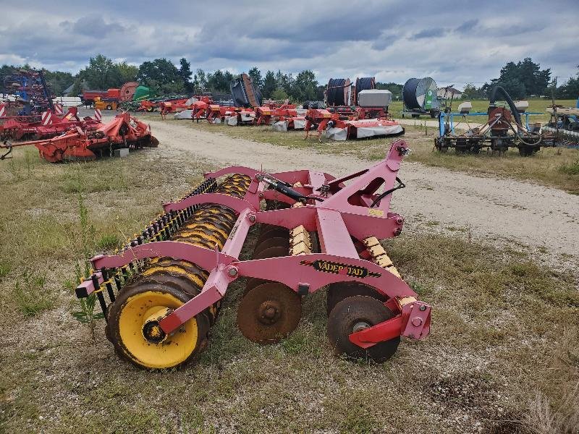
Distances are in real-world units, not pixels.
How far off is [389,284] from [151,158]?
1162 cm

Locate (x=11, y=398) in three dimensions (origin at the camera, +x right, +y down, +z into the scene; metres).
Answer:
(-1.95, 1.28, 2.94)

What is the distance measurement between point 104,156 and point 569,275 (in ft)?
41.1

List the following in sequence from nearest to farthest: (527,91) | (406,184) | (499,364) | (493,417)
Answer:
(493,417), (499,364), (406,184), (527,91)

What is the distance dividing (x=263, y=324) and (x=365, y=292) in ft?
2.89

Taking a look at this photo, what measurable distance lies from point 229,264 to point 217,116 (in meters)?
25.0

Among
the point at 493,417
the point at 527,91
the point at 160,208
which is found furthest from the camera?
the point at 527,91

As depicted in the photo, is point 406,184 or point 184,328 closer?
point 184,328

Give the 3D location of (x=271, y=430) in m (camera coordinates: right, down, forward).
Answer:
(-0.11, 1.37, 2.69)

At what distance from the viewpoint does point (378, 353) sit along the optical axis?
10.6 feet

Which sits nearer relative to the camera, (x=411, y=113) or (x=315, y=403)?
(x=315, y=403)

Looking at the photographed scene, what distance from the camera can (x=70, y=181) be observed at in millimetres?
9500

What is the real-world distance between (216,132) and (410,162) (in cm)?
1213

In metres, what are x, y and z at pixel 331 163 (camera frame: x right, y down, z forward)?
(1.25, -1.60, 12.61)

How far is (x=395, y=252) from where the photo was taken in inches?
218

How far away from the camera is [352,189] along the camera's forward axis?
4.62 meters

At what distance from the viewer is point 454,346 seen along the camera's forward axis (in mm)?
3613

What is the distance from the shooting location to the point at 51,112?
17.9 m

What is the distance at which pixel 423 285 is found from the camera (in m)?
4.69

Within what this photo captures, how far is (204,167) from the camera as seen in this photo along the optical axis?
11.9m

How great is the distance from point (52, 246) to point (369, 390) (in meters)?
4.61

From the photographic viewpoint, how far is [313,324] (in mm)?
3812

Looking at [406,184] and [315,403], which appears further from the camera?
[406,184]
